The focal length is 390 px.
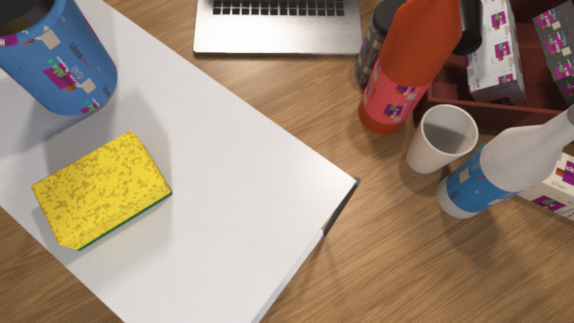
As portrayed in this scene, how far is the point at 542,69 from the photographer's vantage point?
75.5 centimetres

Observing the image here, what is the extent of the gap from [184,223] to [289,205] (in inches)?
3.91

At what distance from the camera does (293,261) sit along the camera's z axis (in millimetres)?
350

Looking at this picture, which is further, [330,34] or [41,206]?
[330,34]

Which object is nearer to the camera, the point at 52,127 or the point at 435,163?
the point at 52,127

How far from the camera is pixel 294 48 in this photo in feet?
2.449

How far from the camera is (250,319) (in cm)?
33.1

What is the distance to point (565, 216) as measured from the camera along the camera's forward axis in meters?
0.647

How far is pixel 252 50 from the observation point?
742 millimetres

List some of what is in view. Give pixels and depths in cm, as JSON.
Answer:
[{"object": "sponge", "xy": [100, 191], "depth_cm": 33.2}, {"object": "cup", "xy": [444, 136], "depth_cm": 65.1}, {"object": "box", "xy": [496, 58], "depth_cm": 65.8}]

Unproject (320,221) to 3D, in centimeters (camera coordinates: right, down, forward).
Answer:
(3.2, 5.6, 36.4)

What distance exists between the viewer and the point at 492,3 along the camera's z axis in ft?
2.293

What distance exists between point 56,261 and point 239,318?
41.7 cm

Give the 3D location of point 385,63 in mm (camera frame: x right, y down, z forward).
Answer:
(138, -138, 545)

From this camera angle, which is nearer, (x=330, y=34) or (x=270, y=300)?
(x=270, y=300)

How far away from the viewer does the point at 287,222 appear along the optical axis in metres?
0.363

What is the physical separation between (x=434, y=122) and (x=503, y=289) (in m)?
0.281

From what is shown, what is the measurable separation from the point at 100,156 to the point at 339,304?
412mm
